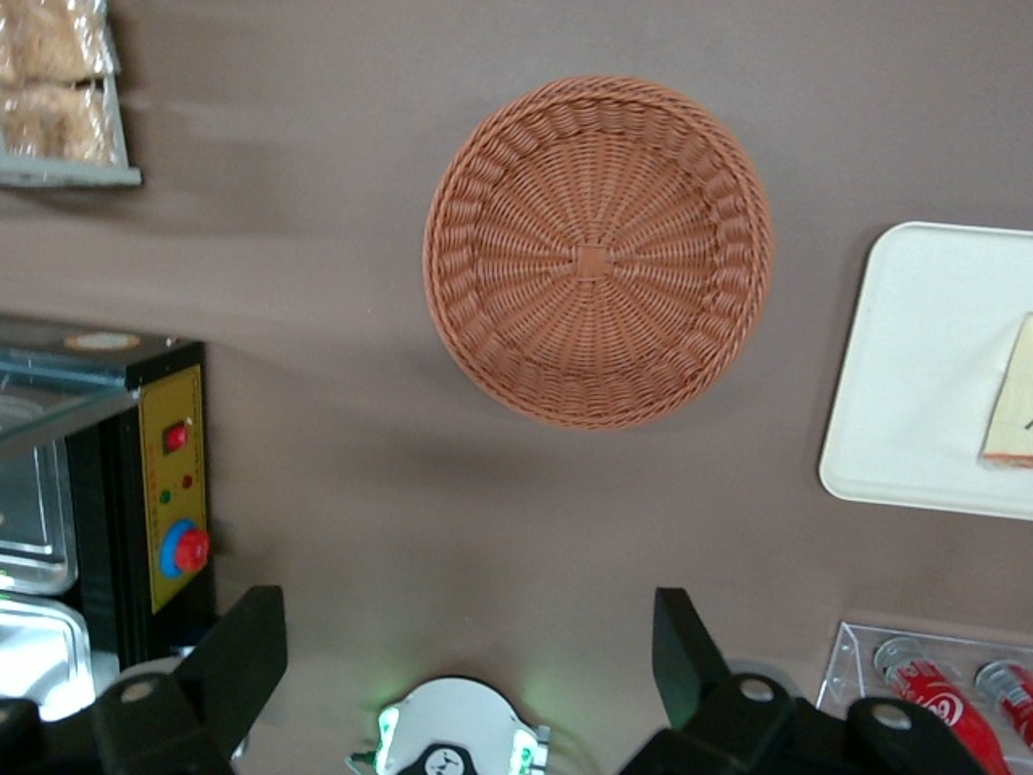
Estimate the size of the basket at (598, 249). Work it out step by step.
Physical size: about 29.0 cm
Edge pixels: (598, 78), (598, 428)
Size in pixels = 428 - 78 = 350 px
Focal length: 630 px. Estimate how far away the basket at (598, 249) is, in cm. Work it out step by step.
Distance from the camera = focal length * physical size / size in pixels = 630 * 29.0 / 350 = 52.2 cm
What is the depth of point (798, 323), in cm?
58.1
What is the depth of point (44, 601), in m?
0.598
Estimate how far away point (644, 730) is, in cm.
72.3
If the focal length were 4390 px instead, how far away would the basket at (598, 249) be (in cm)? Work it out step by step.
Distance from the camera = focal length * physical size / size in pixels = 4390 * 29.0 / 350 = 363.7 cm
